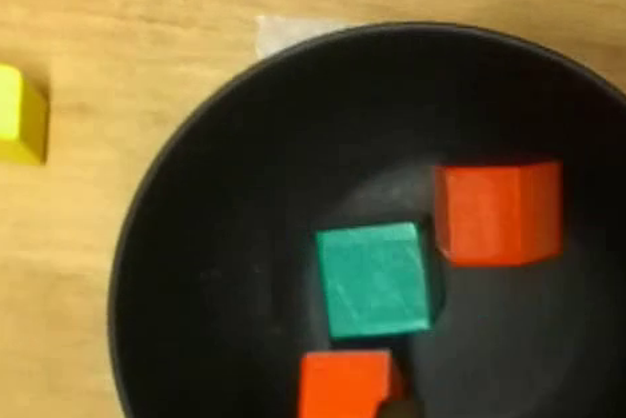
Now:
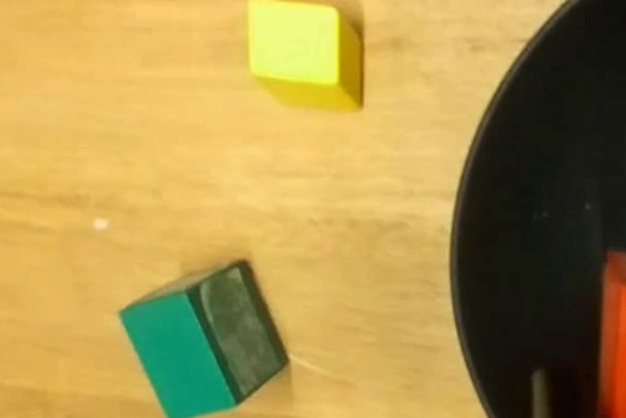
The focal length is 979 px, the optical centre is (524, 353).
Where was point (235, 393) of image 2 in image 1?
out of view
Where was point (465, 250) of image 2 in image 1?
[124, 299]
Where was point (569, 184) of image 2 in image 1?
[236, 249]
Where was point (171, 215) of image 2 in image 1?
out of view
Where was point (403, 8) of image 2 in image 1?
[90, 78]
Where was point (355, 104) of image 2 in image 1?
[38, 161]
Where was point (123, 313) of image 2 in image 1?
out of view
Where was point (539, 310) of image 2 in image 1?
[202, 360]
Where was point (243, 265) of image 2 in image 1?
out of view
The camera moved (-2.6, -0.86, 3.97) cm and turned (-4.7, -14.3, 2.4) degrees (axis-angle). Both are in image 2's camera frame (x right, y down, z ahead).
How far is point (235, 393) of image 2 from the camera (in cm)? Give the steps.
Same point in image 1: out of view, so can't triangulate
Depth by eye ≈ 30.6 cm
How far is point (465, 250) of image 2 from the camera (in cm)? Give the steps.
Same point in image 1: (124, 299)
Lens distortion: small
With the camera's turn undone = (124, 299) rotated by (4.7, 14.3, -2.4) degrees = (383, 235)
Disparity in x = 383 - 465 = -82 px
Pixels from centre = 383 - 524 = -141 px
Depth = (focal length · move right - pixels from centre · move ahead) / disparity = (979 · (-2.6) - (-141) · 3.97) / (-82) = (-2545.4 - (-559.77)) / (-82) = -1985.63 / (-82) = 24.2 cm
